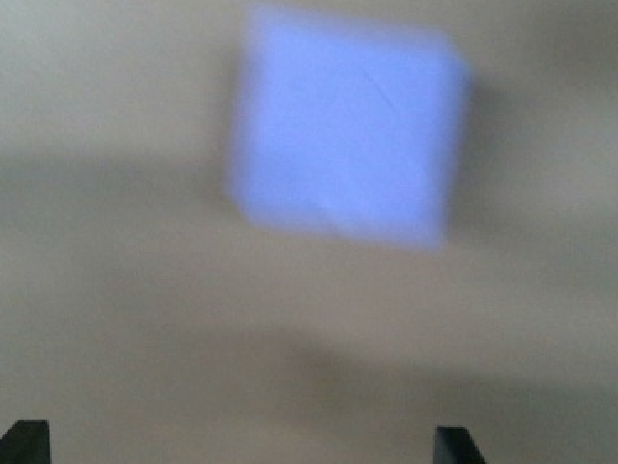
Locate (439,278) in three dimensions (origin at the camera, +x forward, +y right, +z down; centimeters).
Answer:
(25.5, 5.0, 1.8)

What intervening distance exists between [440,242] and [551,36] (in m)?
0.086

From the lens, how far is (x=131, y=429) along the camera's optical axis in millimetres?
273

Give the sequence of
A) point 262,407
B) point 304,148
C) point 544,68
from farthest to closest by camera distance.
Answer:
point 262,407
point 544,68
point 304,148

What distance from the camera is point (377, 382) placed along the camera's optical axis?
0.865ft

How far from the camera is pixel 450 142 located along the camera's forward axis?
24.5cm

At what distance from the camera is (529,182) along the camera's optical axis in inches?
9.73

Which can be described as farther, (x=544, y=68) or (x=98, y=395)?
(x=98, y=395)

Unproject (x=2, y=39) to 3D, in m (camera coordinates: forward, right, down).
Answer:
(0.246, -0.120, -0.075)

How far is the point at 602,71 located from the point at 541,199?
51 millimetres

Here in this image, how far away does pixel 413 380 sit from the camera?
26.3 centimetres

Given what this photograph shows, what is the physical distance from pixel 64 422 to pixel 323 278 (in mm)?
127

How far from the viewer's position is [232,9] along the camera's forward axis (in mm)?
240

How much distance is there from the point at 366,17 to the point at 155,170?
0.099m

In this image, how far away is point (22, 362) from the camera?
271 mm

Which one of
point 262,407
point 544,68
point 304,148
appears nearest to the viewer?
point 304,148

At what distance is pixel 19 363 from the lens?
27.1 cm

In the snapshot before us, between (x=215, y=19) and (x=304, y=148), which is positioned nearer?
(x=304, y=148)

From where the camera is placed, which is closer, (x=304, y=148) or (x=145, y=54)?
(x=304, y=148)

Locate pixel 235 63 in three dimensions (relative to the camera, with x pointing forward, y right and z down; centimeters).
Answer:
(24.4, -2.8, -6.4)

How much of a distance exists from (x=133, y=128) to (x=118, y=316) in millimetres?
77

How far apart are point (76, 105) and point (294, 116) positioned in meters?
0.108

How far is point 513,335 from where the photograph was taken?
0.847ft
